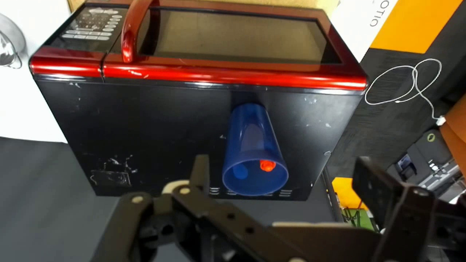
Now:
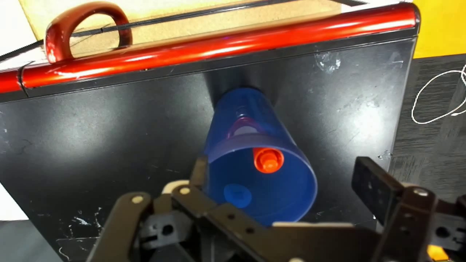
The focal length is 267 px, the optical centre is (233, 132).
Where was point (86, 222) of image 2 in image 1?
[117, 162]
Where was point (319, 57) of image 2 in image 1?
[305, 95]
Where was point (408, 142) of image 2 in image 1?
[356, 117]
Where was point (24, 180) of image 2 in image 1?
[80, 131]
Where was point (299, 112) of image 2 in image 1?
[283, 122]
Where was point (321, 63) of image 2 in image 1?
[305, 98]
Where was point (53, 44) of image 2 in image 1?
[126, 47]
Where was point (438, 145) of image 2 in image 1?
[378, 123]
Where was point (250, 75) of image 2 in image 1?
[260, 97]
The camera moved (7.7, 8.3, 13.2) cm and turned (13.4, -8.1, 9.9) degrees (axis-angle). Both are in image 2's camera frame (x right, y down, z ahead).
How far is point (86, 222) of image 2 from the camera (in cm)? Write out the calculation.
In image 1: (117, 162)
Lens distortion: small
Corrected for the turn = (117, 162) rotated by (-13.4, 8.1, -9.9) degrees = (166, 242)
Shift in x = 166 - 86 = 80 px
Pixels from centre = 166 - 233 = -67 px
Depth = (focal length × move right - pixels from centre × move ahead) / shift = (267 × 7.7 - (-67) × 13.2) / 80 = (2055.9 - (-884.4)) / 80 = 2940.3 / 80 = 36.8 cm
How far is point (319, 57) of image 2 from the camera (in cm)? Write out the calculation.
In image 1: (305, 95)
Lens distortion: small
Corrected for the turn = (305, 95) rotated by (-13.4, 8.1, -9.9) degrees = (344, 142)
Shift in y = 142 - 57 = 85 px
Pixels from centre = 142 - 132 = 10 px
Depth = (focal length × move down - pixels from centre × move ahead) / shift = (267 × 8.3 - 10 × 13.2) / 85 = (2216.1 - 132) / 85 = 2084.1 / 85 = 24.5 cm
